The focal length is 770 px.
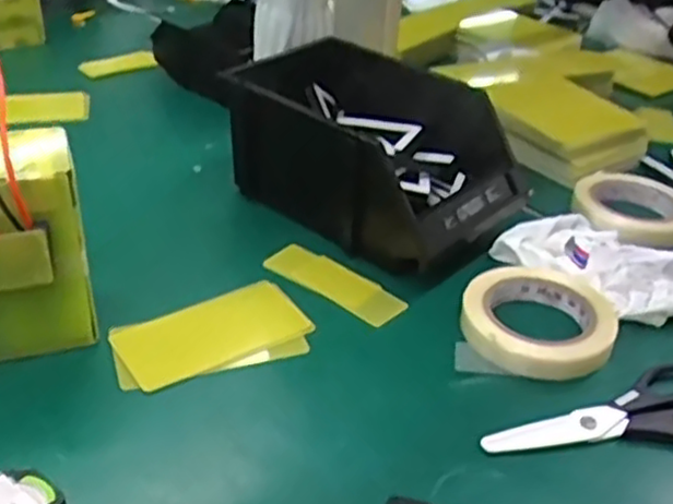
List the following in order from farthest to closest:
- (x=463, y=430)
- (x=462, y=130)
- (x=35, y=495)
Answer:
(x=462, y=130) > (x=463, y=430) > (x=35, y=495)

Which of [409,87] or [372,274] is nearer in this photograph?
[372,274]

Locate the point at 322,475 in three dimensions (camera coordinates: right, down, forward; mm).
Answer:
(-8, 138, 478)

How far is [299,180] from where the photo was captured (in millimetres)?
674

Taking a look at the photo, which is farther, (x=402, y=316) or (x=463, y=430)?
(x=402, y=316)

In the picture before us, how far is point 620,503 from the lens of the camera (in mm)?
470

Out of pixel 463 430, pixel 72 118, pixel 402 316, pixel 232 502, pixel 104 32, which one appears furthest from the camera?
pixel 104 32

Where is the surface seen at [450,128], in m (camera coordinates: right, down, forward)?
(0.106, -0.115, 0.718)

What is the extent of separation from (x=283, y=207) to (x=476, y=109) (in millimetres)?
194

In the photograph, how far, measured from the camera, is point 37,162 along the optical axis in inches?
19.25

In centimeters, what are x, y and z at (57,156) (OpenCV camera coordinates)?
(-17.9, -6.1, 49.3)

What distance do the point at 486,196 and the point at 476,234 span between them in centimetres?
4.4

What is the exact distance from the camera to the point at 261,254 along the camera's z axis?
66.3cm

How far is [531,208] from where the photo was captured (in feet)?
2.490

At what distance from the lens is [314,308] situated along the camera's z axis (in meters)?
0.609

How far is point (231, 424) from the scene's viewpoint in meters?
0.505

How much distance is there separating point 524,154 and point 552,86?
0.146m

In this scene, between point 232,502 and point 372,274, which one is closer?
point 232,502

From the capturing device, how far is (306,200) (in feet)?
2.238

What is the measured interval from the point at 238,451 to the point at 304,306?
154 mm

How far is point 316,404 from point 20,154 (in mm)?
257

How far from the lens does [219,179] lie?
0.762 meters

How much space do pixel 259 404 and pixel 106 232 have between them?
0.310 m
